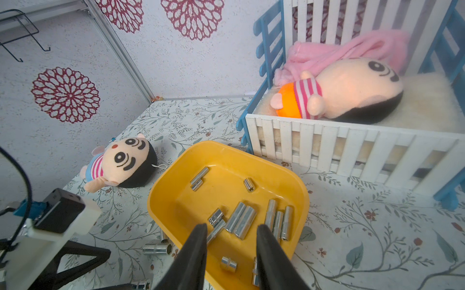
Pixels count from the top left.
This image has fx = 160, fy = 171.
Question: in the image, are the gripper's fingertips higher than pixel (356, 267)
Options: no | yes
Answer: yes

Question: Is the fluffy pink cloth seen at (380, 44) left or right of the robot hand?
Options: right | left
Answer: right

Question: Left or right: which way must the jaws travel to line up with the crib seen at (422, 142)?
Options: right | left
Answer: right

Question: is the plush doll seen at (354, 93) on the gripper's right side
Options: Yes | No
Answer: Yes

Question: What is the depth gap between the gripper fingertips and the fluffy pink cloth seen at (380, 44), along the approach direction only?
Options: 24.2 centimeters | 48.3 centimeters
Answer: 24.2 centimeters

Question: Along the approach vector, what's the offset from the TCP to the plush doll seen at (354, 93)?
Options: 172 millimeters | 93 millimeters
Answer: 172 millimeters

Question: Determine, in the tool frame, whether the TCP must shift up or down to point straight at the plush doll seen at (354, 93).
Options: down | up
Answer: up

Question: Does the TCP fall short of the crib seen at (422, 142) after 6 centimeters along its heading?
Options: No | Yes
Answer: Yes

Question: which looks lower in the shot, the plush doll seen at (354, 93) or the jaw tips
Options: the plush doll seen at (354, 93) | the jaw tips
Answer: the jaw tips

